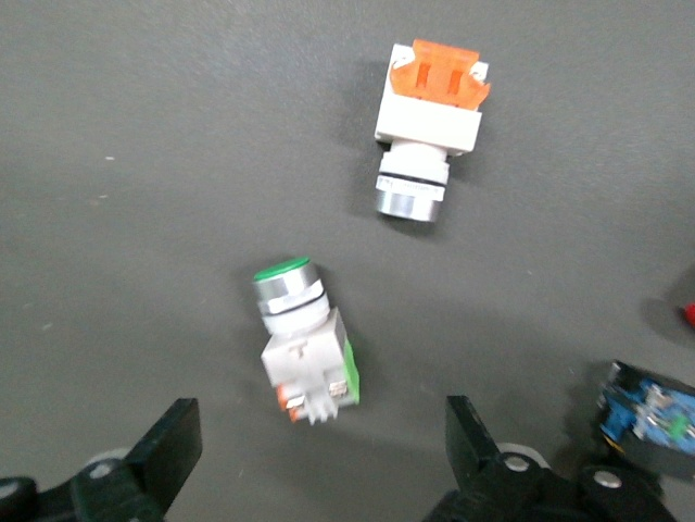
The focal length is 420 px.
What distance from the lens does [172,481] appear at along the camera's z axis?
0.13m

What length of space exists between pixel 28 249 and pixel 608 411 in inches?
10.95

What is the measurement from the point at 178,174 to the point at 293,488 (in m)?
0.16

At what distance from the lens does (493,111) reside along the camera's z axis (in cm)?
18.0

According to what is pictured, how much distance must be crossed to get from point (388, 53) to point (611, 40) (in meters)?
0.09

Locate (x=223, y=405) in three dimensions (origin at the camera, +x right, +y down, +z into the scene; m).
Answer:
(-0.063, 0.069, 0.206)

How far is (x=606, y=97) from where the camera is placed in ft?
0.58

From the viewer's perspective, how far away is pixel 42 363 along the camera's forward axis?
20.3 cm

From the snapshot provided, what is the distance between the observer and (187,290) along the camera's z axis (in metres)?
0.20

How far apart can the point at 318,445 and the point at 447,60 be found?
181 mm

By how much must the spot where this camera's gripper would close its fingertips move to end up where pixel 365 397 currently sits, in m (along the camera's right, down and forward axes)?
(0.017, 0.002, 0.041)

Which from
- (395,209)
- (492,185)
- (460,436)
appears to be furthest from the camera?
(492,185)

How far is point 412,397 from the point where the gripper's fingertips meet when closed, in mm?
57

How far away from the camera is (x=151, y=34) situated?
17.5cm

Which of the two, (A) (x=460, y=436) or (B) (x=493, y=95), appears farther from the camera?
(B) (x=493, y=95)

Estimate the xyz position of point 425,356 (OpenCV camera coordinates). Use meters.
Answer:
(0.035, 0.043, 0.200)

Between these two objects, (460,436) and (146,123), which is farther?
(146,123)

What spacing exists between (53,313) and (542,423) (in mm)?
242

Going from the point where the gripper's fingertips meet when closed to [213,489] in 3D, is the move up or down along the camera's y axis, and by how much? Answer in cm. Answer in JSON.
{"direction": "down", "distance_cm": 5.3}

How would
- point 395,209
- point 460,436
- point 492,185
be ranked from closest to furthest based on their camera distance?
point 460,436 < point 395,209 < point 492,185

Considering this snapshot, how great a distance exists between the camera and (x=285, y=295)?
0.17 metres

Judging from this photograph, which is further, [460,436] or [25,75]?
[25,75]

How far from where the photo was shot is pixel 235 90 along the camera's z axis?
0.18m

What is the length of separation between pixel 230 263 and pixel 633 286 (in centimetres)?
18.6

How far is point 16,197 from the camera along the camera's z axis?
0.617 feet

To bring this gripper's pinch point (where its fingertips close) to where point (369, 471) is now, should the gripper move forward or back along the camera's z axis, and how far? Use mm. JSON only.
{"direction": "forward", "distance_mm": 48}

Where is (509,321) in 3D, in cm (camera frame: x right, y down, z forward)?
(7.5, 2.6, 19.7)
